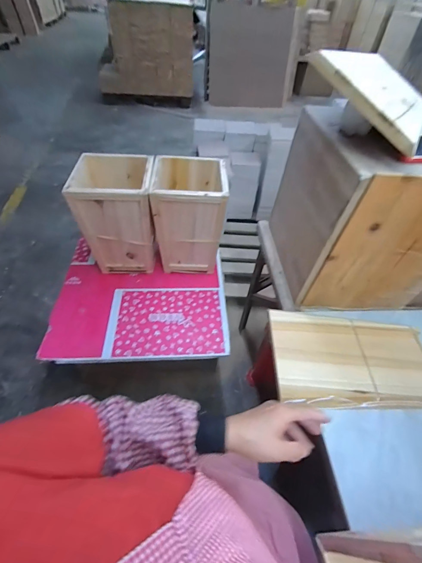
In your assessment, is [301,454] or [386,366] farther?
[386,366]

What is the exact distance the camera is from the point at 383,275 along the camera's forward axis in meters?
0.62

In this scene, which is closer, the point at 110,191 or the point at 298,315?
the point at 298,315

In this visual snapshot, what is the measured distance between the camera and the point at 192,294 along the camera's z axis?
3.456 feet

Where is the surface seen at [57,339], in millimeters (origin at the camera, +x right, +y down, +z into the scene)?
(-498, 188, 884)

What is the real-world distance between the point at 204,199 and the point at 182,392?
818 millimetres

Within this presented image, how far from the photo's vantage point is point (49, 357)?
0.87 metres

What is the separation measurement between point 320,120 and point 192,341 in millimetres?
715

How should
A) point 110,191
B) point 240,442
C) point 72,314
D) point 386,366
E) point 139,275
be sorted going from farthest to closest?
point 139,275 > point 72,314 > point 110,191 > point 386,366 > point 240,442

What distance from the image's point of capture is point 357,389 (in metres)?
0.56

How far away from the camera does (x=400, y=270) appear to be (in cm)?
61.0

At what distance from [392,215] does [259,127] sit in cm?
158.1

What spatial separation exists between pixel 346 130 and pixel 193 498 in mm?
658

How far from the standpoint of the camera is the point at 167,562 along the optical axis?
177mm

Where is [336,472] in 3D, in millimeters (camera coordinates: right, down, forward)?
(220, 333, 475)

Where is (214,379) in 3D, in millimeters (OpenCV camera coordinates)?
(17, 445, 1239)

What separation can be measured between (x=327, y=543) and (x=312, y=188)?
63.3 centimetres

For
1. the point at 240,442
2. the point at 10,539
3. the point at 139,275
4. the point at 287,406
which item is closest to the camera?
the point at 10,539

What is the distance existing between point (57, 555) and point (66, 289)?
0.99 meters

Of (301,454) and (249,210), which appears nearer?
(301,454)

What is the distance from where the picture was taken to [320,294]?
2.186ft

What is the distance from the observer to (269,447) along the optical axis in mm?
351

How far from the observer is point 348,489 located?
458 millimetres
